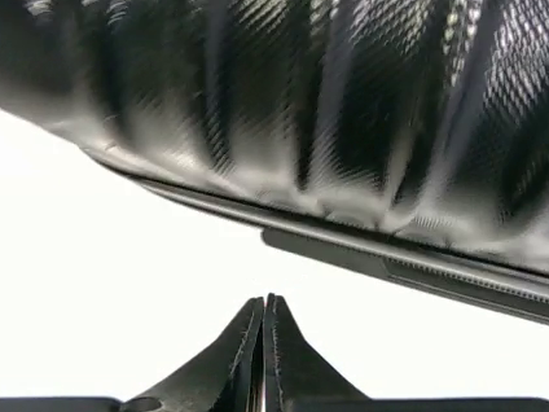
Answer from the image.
* **pixel x=317, y=299 distance to camera:** 284 mm
* **pixel x=130, y=350 depth estimate:** 295 mm
* **pixel x=442, y=358 camera depth:** 271 mm
* **lens-to-pixel x=121, y=244 distance:** 303 mm
* **3D distance between pixel x=487, y=378 and pixel x=86, y=385:** 228 mm
* **distance camera to pixel x=86, y=385:** 296 mm
* **pixel x=104, y=309 observed depth:** 300 mm
